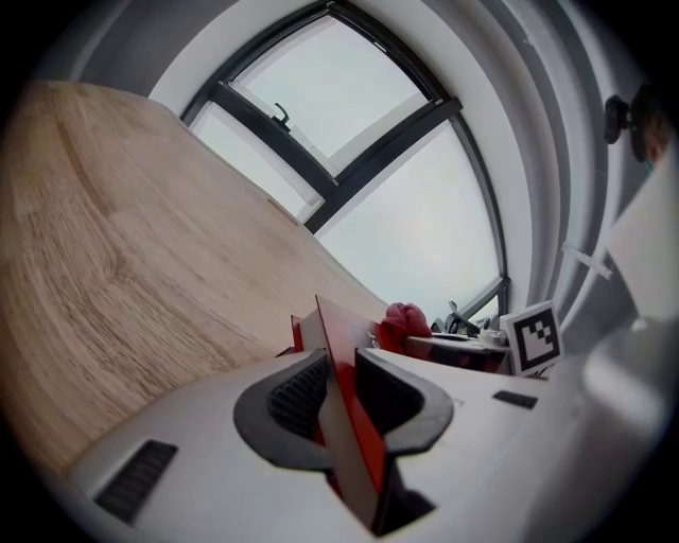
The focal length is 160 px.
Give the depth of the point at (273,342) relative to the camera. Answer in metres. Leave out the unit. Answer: 0.142
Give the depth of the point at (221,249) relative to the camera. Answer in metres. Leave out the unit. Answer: 0.164
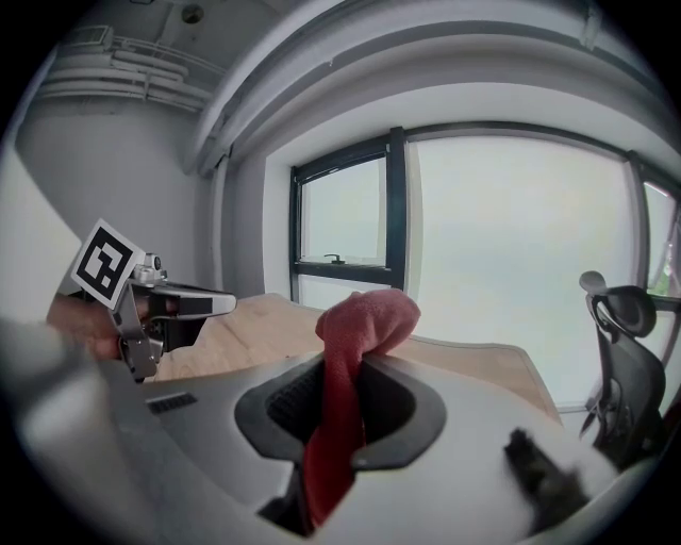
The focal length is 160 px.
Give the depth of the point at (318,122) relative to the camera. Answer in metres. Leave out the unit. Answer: 0.727
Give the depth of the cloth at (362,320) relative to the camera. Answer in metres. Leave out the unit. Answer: 0.097
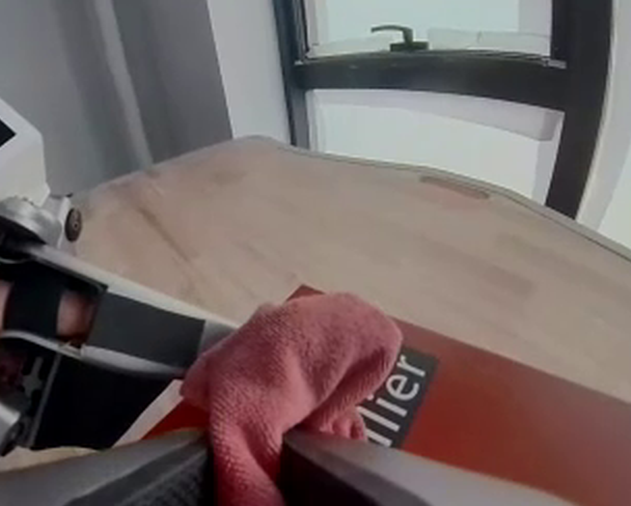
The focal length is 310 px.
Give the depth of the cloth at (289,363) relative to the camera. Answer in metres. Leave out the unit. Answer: 0.096
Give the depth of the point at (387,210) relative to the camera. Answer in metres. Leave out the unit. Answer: 0.423
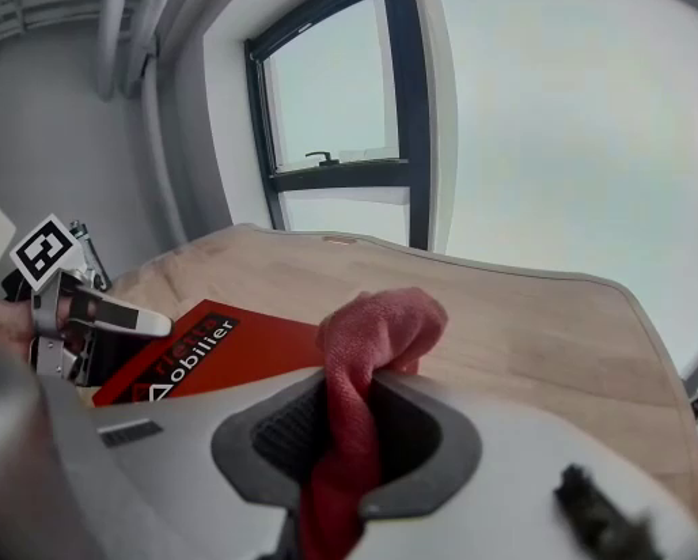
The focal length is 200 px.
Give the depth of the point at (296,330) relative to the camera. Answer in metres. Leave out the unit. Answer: 0.174
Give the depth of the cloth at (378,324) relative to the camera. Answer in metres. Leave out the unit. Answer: 0.098
